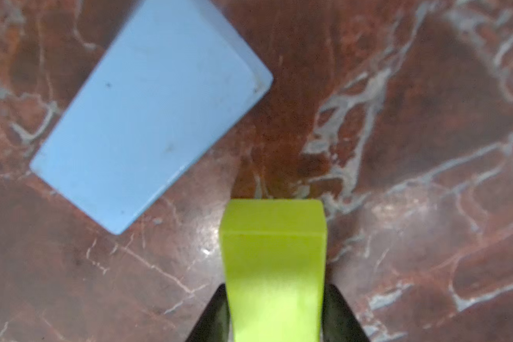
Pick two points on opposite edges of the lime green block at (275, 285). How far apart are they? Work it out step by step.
Actual size ≈ 3.0 cm
Edge pixels: (227, 285), (323, 286)
Apparent size = √((323 − 227)² + (286 − 285)²) = 96 px
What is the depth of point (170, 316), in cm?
11.3
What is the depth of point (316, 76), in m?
0.069
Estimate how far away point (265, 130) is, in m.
0.076
